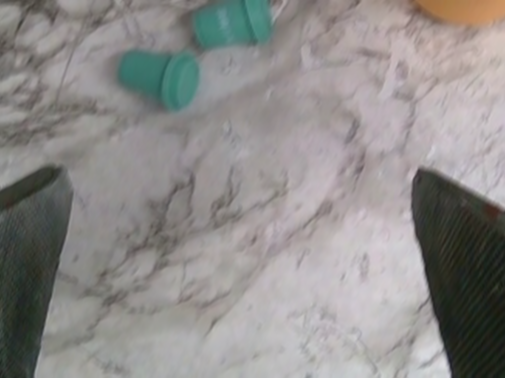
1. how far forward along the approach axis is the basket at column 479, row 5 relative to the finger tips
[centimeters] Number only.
16.9
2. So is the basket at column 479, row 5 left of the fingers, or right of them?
right
